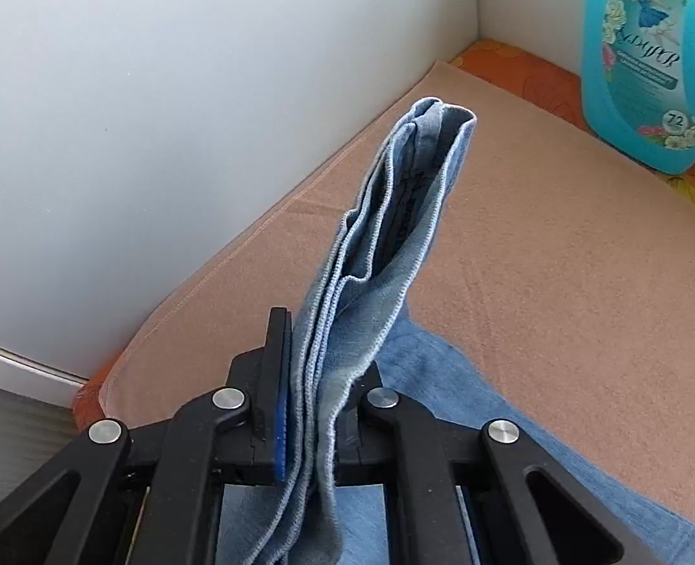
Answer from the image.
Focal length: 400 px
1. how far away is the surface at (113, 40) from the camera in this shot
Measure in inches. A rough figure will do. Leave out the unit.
7
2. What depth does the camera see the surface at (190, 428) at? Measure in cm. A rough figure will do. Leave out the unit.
7
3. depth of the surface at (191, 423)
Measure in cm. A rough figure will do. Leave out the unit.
7
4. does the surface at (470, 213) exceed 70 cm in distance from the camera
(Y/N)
N
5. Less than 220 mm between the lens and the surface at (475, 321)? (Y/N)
N
